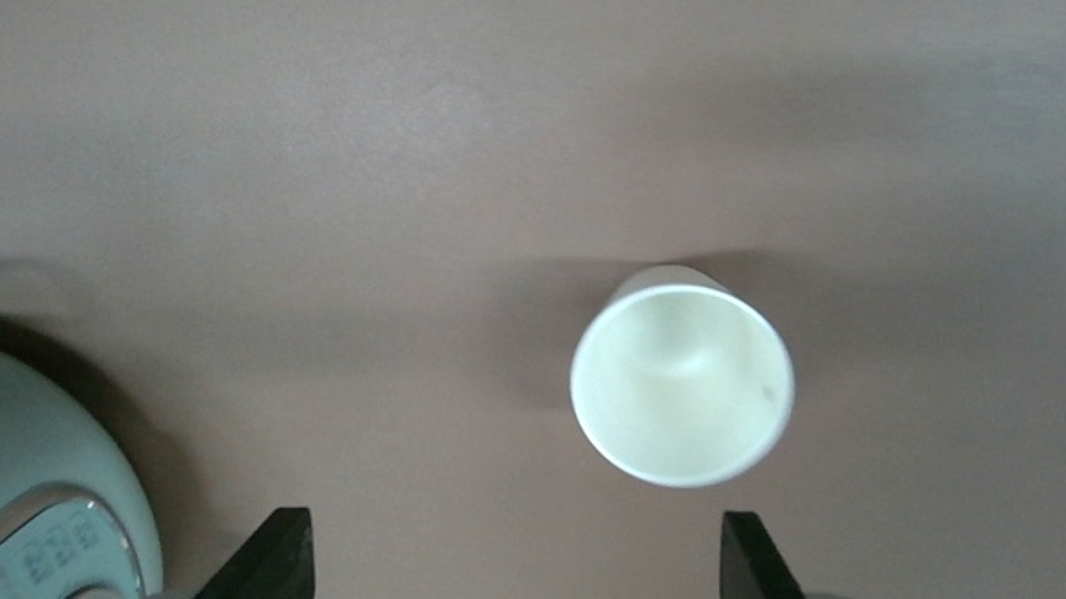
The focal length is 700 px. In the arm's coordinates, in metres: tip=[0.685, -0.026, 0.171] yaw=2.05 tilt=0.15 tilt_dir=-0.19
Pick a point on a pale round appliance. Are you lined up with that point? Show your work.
Pale round appliance: pixel (45, 501)
Going straight down, the gripper lands at: (572, 341)
Offset right in the image ≈ -0.227 m
Offset up in the image ≈ -0.055 m
Image right, in the arm's axes = (cos(yaw), sin(yaw)) = (cos(2.05), sin(2.05)) = (-0.461, 0.887)
Image up, in the arm's axes = (-sin(yaw), cos(yaw)) = (-0.887, -0.461)
Move = offset right × image right + offset up × image up = -0.227 × (-0.461, 0.887) + (-0.055) × (-0.887, -0.461) = (0.153, -0.176) m
Target = tip + move = (0.685, -0.026) + (0.153, -0.176) = (0.838, -0.202) m
Distance to move = √(0.153² + (-0.176)²) = 0.233 m
Lined up (within 0.02 m)? 0.233 ≥ 0.02, so no
